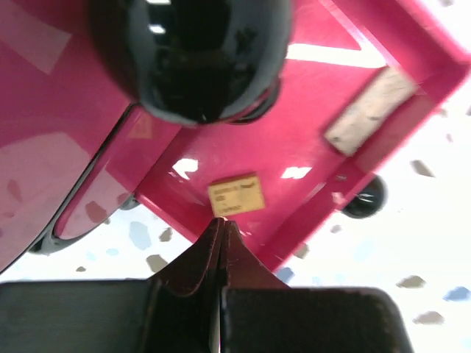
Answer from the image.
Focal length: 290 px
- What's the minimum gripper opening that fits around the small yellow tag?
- 2.3 centimetres.
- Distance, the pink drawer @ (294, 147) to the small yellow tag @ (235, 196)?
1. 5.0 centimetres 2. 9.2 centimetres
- 1
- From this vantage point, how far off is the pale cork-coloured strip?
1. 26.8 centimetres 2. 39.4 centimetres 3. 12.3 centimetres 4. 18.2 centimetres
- 4
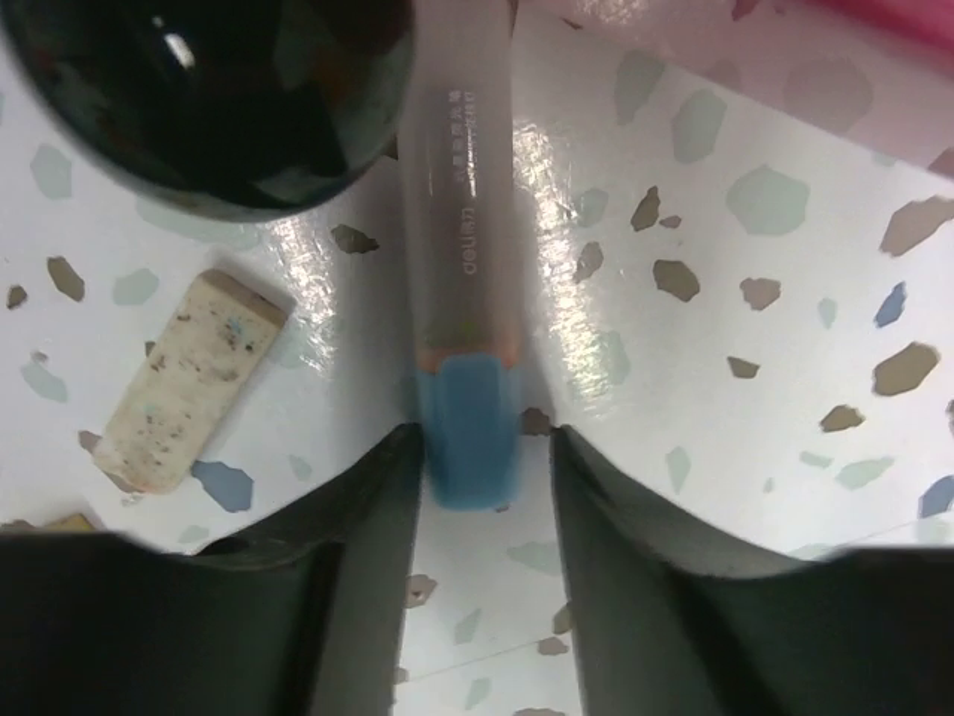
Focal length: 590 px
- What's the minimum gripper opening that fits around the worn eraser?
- 2.1 centimetres.
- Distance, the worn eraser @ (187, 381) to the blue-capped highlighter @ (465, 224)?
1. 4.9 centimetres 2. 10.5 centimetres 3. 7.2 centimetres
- 3
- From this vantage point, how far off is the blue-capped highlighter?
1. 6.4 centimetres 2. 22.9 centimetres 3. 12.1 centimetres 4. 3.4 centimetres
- 3
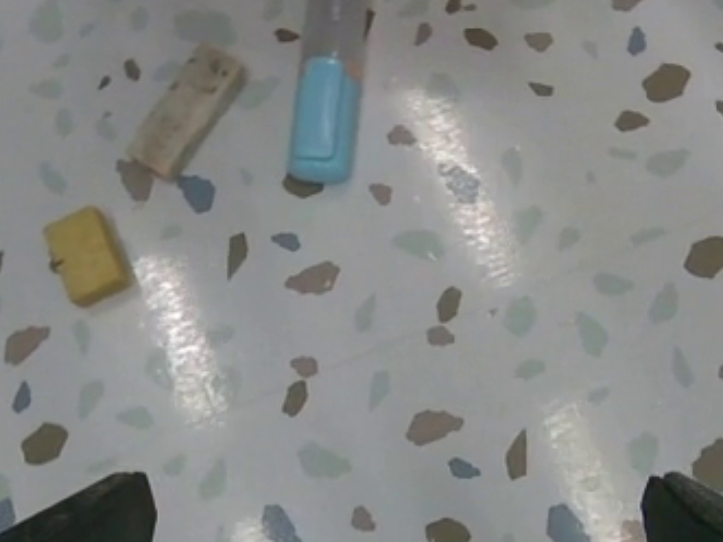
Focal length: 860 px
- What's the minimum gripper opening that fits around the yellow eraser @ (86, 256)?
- 2.6 centimetres.
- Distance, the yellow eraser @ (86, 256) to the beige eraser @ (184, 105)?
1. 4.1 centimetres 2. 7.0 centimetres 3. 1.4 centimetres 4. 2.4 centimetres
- 2
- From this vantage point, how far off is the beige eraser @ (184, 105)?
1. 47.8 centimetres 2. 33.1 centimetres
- 2
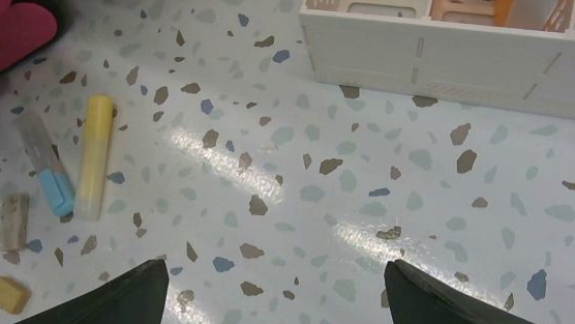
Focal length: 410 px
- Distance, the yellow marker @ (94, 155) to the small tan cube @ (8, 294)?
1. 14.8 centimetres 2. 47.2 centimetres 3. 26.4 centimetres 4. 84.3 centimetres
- 1
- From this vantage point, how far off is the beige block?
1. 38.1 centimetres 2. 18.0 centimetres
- 1
